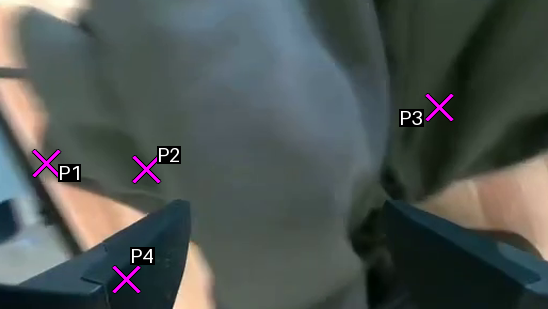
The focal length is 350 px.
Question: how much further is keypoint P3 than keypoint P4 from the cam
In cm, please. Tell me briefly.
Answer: I'd say 16.9 cm.

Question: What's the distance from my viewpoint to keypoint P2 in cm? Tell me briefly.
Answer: Keypoint P2 sits about 25.7 cm away.

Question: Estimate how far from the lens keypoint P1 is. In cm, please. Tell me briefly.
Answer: Depth: 28.4 cm.

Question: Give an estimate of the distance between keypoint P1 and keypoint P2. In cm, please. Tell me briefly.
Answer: Estimated: 10.3 cm.

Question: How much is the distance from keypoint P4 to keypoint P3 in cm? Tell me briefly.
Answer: Around 22.4 cm, point to point.

